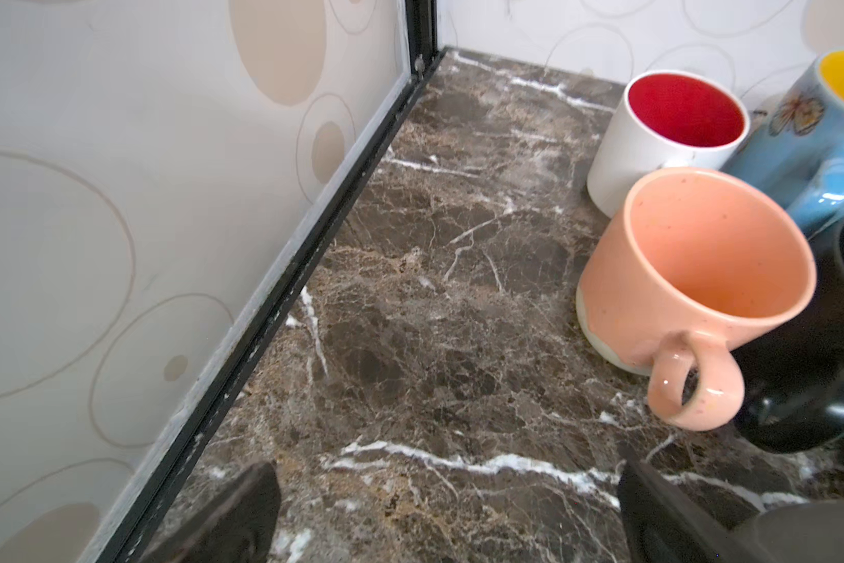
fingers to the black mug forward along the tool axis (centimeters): 7.5
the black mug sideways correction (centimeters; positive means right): 18.0
